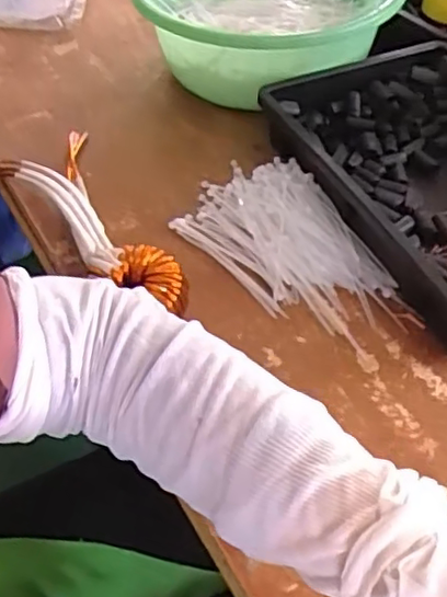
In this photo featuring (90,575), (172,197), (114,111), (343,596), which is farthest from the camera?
(114,111)

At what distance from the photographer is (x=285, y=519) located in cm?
27.2

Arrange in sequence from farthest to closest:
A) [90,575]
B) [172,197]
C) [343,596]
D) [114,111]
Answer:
1. [114,111]
2. [172,197]
3. [90,575]
4. [343,596]

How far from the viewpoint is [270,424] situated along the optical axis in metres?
0.283

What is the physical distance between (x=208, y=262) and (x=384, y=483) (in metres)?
0.391

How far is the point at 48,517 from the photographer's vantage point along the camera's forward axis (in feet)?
2.014

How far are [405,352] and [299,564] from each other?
1.023ft

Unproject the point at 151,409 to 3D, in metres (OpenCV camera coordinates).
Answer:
(-0.032, 0.050, 0.303)

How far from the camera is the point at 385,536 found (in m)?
0.249

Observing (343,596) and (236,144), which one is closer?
(343,596)

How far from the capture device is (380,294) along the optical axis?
0.605 m

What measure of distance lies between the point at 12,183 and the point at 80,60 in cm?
26.4

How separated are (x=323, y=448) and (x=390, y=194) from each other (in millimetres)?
444

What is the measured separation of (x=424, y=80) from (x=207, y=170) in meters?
0.267

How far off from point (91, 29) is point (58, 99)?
0.604 feet

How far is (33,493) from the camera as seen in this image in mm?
616

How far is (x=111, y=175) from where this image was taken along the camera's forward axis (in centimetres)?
71.6

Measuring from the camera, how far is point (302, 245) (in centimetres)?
62.8

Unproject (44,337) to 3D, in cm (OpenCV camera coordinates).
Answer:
(-8.1, 1.8, 30.5)

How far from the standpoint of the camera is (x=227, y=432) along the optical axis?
0.288 m

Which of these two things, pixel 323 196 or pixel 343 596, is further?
pixel 323 196

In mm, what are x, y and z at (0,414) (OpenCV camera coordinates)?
(-99, 52, 299)

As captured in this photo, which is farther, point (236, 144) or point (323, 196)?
point (236, 144)
